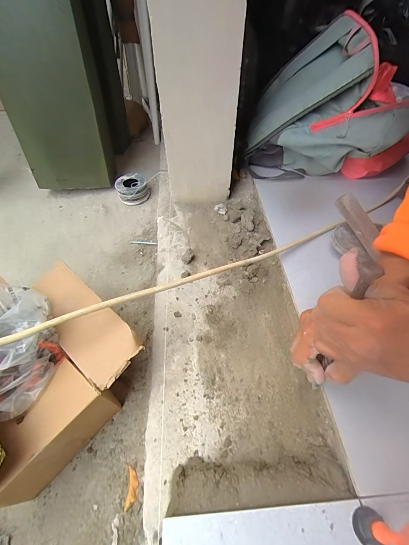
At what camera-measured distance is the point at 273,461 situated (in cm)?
33.7

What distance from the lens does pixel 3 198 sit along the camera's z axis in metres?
0.754

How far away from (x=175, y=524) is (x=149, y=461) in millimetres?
86

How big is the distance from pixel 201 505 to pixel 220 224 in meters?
0.492

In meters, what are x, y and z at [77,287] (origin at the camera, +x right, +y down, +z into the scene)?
(-0.201, 0.023, 0.403)

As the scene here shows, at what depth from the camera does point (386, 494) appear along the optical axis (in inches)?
11.35

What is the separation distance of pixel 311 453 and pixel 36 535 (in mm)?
371

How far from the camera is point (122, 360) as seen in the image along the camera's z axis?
0.343 m

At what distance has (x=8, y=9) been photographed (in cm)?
45.0

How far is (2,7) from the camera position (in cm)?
45.5

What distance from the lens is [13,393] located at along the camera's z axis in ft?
1.059

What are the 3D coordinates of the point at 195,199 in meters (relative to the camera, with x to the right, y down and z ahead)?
(-0.023, -0.184, 0.639)

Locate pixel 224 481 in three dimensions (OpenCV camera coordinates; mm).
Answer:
(23, 243, 298)

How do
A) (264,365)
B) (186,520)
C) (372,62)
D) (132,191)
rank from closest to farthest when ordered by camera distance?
(186,520) → (264,365) → (372,62) → (132,191)

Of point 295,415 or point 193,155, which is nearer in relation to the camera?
point 295,415

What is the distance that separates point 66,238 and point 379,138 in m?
0.748

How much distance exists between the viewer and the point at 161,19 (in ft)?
1.230

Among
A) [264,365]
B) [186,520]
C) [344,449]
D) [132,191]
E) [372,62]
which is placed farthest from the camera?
[132,191]

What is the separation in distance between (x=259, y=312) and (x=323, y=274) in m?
0.136

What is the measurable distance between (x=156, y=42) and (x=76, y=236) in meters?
0.445

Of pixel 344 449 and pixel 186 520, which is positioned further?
pixel 344 449

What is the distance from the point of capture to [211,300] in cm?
48.0

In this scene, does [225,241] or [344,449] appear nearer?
[344,449]
